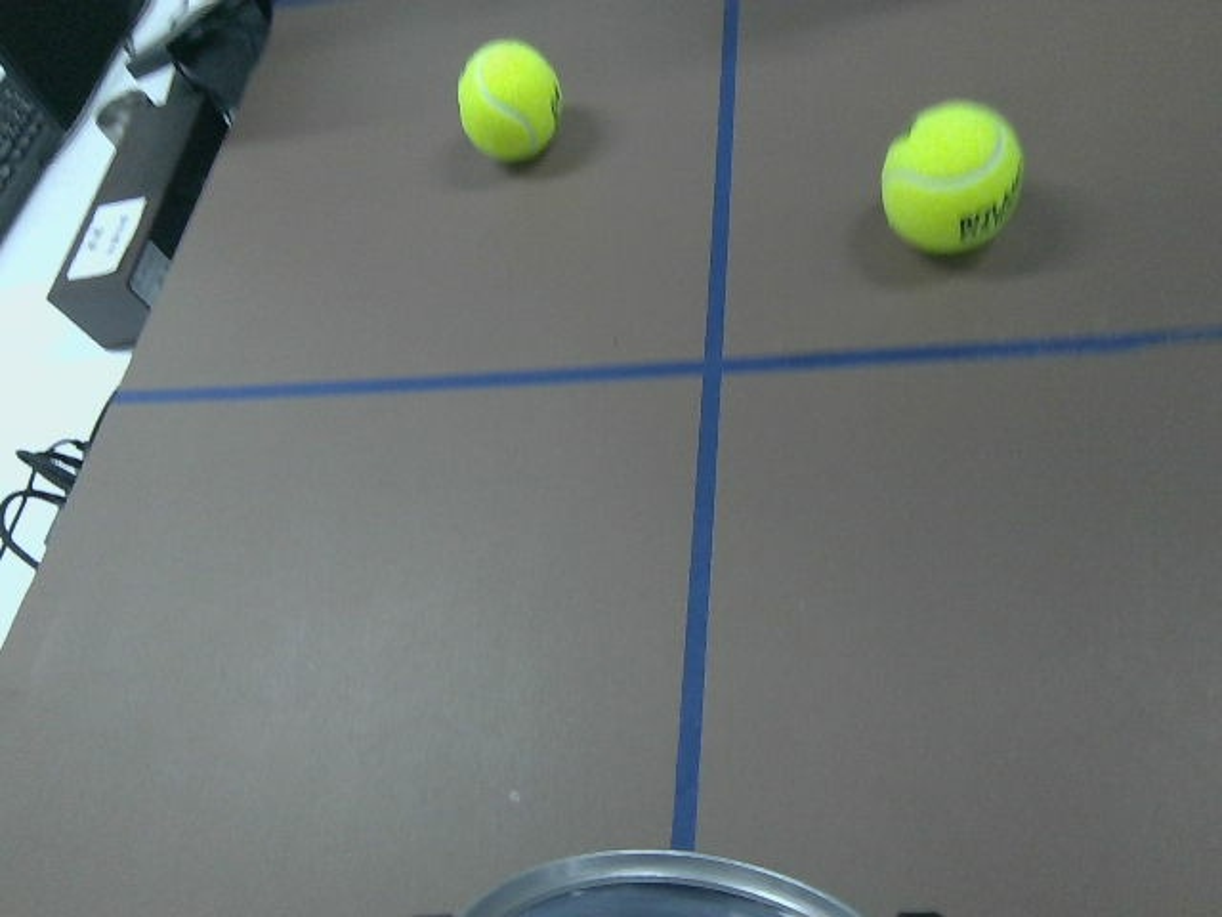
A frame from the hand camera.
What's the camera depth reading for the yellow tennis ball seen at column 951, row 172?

44.4 cm

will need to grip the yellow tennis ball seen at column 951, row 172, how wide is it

6.9 cm

